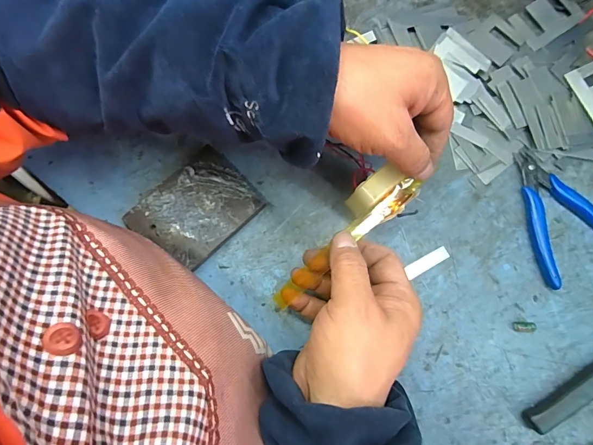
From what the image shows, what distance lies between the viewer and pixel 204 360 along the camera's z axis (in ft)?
0.691

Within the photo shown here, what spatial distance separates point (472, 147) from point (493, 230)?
0.268 ft

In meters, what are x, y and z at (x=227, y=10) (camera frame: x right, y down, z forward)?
(-0.037, -0.114, 0.202)

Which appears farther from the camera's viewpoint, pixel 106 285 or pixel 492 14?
pixel 492 14

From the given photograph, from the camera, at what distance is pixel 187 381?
7.74 inches

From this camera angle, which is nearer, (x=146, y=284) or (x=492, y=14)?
(x=146, y=284)

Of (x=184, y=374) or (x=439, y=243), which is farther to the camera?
(x=439, y=243)

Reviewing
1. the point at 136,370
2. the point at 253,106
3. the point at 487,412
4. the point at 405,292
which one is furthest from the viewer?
the point at 487,412

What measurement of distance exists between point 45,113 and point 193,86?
12.2 cm

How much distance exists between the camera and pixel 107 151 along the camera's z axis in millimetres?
367

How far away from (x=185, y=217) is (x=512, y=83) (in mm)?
337

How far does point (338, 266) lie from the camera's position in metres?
0.258

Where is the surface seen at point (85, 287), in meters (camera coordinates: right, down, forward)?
(-0.118, 0.036, 0.210)

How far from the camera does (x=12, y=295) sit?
16.8 cm

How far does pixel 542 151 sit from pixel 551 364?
193 millimetres

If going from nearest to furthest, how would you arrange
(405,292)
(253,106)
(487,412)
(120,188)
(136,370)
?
(136,370), (253,106), (405,292), (487,412), (120,188)

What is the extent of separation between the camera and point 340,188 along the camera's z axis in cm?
35.8

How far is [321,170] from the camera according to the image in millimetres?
360

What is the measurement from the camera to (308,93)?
20.3 centimetres

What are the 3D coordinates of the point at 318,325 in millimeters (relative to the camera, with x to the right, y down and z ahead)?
(15, 67, 242)

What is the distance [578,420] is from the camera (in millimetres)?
308

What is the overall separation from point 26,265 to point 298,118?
0.162m

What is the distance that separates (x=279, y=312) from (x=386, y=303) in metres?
0.111
